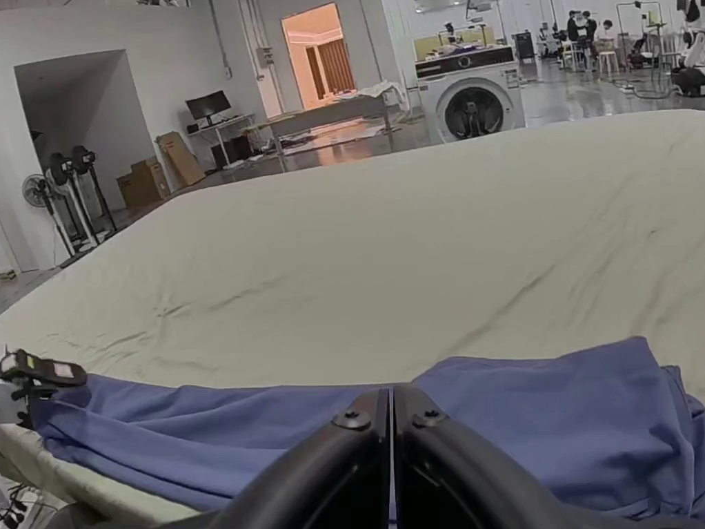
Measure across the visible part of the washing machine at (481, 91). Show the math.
Physical size ≈ 59.4 cm
Edges: (422, 103), (520, 84)
Size in pixels = √((520 − 422)² + (103 − 84)²) = 100 px
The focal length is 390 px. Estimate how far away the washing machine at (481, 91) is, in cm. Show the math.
Depth = focal length × physical size / size in pixels = 390 × 59.4 / 100 = 231.7 cm
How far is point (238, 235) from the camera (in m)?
0.843
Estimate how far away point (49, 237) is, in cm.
322.4
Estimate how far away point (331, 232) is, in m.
0.740
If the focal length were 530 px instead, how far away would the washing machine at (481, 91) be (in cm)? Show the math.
Depth = focal length × physical size / size in pixels = 530 × 59.4 / 100 = 314.8 cm
